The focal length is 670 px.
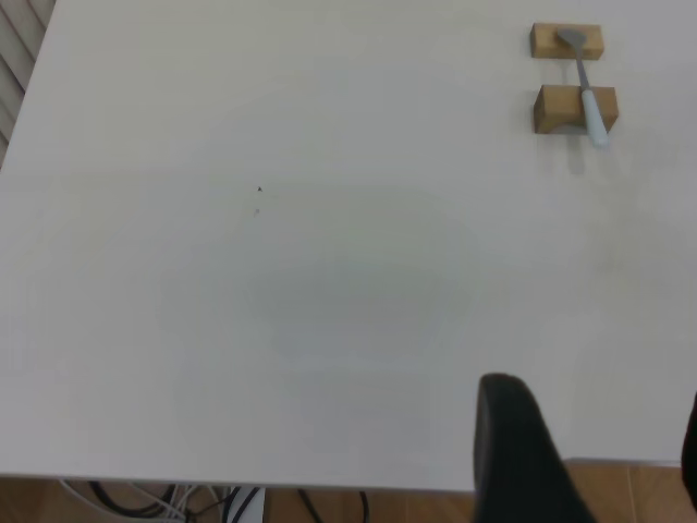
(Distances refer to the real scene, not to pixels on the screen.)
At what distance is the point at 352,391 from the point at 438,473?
0.08m

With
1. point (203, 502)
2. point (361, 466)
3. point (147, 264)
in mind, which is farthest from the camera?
point (203, 502)

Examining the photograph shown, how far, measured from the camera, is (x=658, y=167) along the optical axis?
56.6 cm

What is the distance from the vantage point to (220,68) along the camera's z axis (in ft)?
2.01

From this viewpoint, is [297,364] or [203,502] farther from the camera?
[203,502]

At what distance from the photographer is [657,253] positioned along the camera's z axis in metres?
0.53

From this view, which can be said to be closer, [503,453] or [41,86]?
[503,453]

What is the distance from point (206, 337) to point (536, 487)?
17.02 inches

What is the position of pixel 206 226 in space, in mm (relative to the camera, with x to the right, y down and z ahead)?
(-121, -35, 541)

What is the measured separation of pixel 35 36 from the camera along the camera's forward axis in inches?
26.03

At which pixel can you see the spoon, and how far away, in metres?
(588, 93), 0.555 metres

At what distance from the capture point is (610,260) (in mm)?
527

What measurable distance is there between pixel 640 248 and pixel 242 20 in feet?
1.36

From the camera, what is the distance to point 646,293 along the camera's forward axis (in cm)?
51.5

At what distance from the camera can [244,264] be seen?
0.53m

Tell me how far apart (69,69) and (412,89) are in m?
0.31

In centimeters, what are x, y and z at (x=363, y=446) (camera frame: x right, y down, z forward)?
(0.5, 12.3, 46.5)

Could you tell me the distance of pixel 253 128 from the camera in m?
0.58
